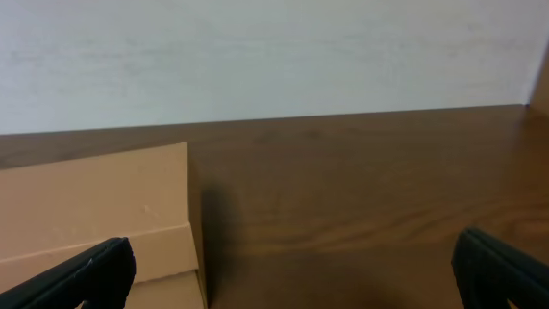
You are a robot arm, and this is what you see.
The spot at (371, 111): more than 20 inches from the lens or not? Yes
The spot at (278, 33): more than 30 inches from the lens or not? No
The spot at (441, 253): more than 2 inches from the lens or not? Yes
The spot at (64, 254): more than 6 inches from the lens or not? Yes
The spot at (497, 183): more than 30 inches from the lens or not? No
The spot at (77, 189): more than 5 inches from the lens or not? Yes
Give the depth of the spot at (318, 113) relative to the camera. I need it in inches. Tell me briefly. The spot at (318, 113) has a depth from the camera of 24.6 inches.
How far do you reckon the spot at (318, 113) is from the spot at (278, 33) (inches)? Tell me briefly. The Euclidean distance from the spot at (318, 113) to the spot at (278, 33) measures 6.8 inches.
